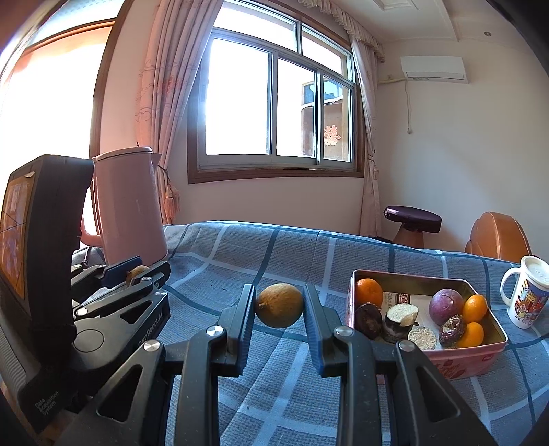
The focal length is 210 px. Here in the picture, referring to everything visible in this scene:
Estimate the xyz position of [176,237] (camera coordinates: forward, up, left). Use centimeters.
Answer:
(44.3, -0.2, 22.7)

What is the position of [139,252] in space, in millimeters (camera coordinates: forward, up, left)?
(319, -29, 245)

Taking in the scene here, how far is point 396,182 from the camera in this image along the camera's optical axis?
2.128 meters

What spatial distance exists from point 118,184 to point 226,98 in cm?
116.0

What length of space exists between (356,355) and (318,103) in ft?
6.416

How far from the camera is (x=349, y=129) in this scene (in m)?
1.948

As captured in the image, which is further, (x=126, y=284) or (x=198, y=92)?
(x=198, y=92)

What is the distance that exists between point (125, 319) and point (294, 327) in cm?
19.0

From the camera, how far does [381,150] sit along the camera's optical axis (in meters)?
2.161

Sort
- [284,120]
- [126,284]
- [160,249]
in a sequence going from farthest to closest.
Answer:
[284,120], [160,249], [126,284]

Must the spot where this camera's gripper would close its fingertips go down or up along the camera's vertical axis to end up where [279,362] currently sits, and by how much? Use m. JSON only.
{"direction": "down", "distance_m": 0.088}

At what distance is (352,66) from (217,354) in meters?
2.710

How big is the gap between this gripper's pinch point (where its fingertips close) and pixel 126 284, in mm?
136

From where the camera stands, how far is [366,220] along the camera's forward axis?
2.247 metres

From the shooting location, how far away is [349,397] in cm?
4.4

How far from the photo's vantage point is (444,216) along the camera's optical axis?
1763mm

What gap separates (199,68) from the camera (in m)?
0.847

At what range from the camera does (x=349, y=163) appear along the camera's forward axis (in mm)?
2028

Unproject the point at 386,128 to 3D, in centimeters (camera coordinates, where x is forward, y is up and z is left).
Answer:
(202.0, 128.2, -130.9)

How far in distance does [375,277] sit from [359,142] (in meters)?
2.174

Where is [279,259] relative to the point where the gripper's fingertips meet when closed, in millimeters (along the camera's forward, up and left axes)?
(223, -2, -3)

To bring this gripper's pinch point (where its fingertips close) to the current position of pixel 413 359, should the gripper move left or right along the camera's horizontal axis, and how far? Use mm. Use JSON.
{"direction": "right", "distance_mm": 47}

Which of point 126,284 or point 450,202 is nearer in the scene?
point 126,284

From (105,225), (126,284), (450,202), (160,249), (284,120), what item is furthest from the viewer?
(450,202)

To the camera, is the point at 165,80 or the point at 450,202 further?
the point at 450,202

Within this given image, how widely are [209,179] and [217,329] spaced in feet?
3.815

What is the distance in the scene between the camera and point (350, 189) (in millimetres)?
2050
